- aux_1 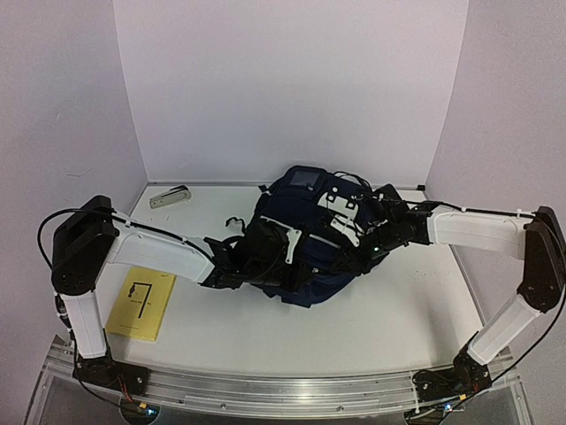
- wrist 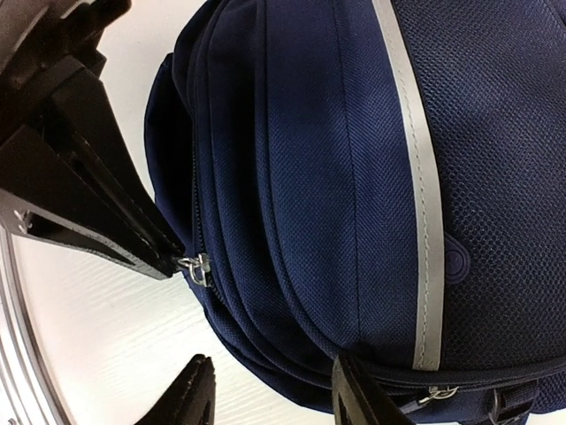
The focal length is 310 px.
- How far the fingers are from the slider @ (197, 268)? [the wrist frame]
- Approximately 5.1 cm.
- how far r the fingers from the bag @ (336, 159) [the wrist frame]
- Approximately 7.2 cm.
